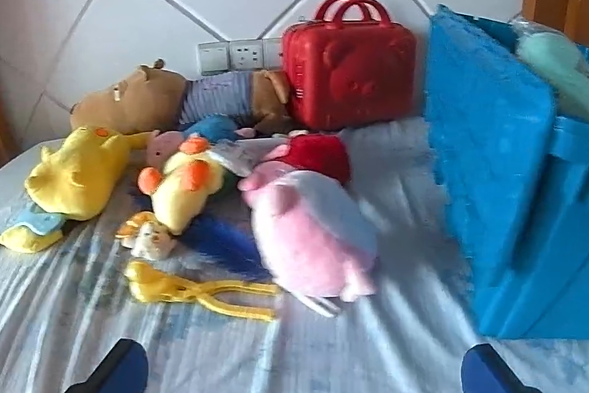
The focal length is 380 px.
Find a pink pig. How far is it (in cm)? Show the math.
Position in the image: (309, 238)
Edge pixels: (295, 171), (334, 296)
Apparent size = √((334 − 295)² + (296 − 171)²) = 131 px
Real size ≈ 14.4 cm
Depth = focal length × real size ÷ apparent size = 380 × 14.4 ÷ 131 = 41.8 cm
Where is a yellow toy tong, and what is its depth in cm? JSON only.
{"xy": [203, 293], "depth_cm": 46.2}
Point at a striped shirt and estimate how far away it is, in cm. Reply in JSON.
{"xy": [222, 97], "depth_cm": 73.3}
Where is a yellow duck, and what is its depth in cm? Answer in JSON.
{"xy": [183, 187], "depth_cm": 51.7}
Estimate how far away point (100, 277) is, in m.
0.495
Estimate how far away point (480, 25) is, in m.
0.622
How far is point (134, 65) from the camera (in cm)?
85.2
